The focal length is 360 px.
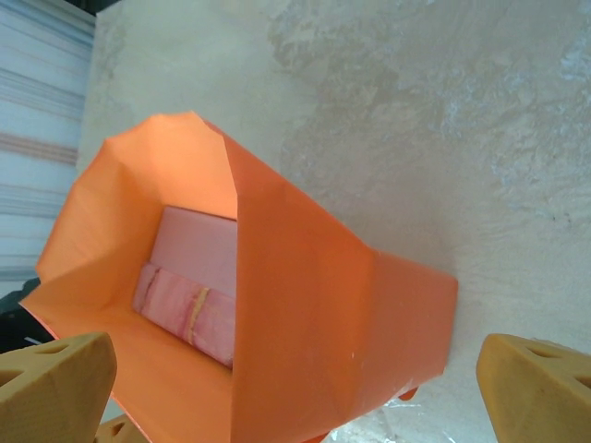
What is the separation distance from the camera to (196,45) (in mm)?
476

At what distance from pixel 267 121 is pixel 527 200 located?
0.824 feet

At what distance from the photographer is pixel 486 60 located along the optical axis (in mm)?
260

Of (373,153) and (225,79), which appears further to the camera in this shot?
(225,79)

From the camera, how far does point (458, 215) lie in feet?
0.86

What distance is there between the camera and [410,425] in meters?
0.27

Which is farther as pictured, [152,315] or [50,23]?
[50,23]

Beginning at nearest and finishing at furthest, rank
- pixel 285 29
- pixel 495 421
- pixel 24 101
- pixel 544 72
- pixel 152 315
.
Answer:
pixel 495 421 → pixel 152 315 → pixel 544 72 → pixel 285 29 → pixel 24 101

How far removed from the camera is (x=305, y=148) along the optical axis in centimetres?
35.1

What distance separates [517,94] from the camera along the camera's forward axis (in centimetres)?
24.6

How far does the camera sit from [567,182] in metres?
0.23

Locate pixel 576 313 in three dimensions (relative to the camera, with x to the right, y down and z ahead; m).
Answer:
(0.170, 0.056, 0.216)

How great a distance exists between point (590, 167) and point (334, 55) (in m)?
0.22

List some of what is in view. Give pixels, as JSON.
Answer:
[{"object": "paper", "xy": [314, 313]}, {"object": "gift box", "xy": [189, 277]}]

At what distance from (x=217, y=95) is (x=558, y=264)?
0.38 m

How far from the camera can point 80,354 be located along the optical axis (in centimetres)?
8.2

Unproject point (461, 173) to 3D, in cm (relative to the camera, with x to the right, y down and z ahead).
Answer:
(12.2, -3.3, 26.3)

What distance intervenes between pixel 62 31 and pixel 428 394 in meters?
0.80
